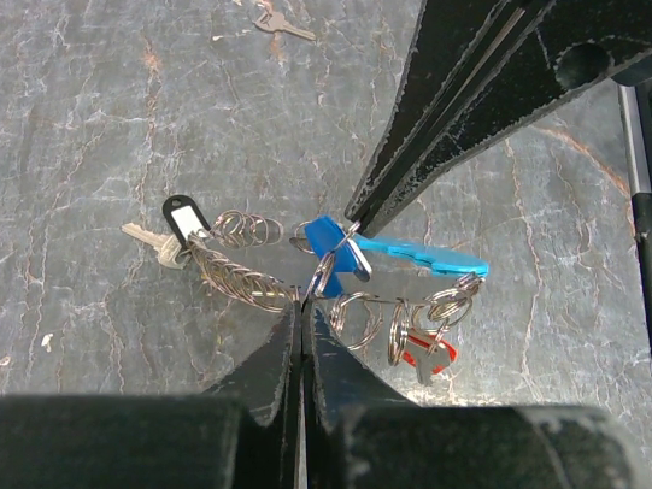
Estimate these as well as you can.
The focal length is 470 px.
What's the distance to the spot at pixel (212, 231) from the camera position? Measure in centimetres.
30.3
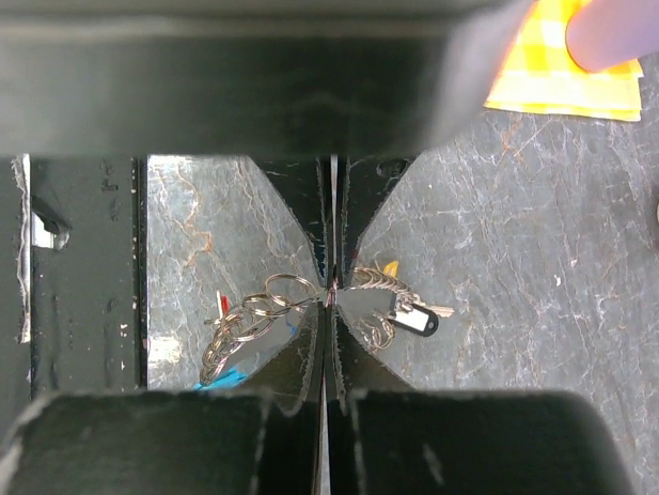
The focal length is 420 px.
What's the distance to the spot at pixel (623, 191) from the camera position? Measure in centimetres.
41.1
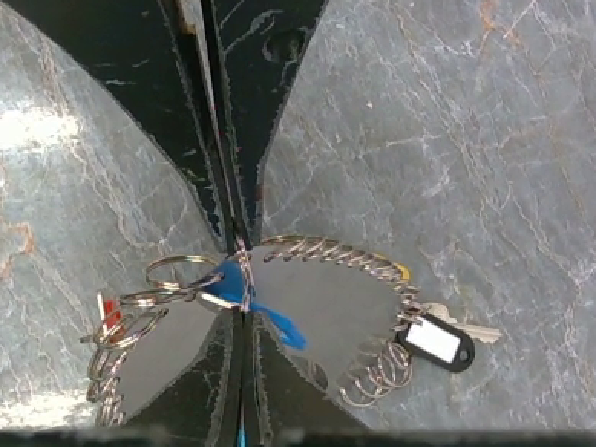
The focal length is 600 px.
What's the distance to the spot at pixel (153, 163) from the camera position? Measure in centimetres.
28.4
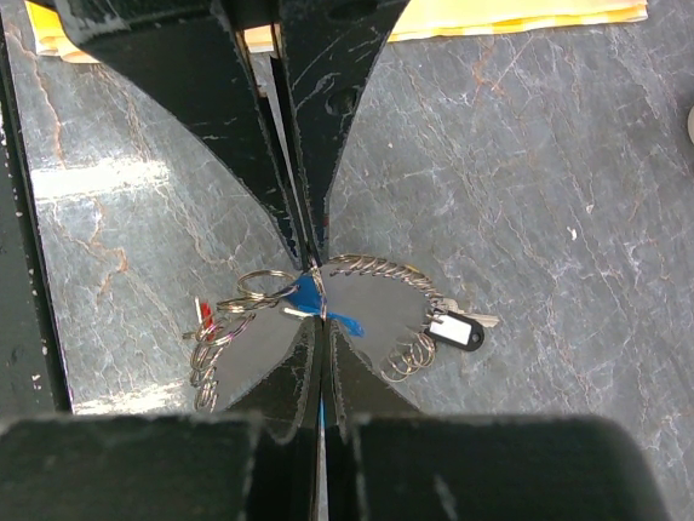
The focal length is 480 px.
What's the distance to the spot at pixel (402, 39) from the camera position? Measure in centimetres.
32.8
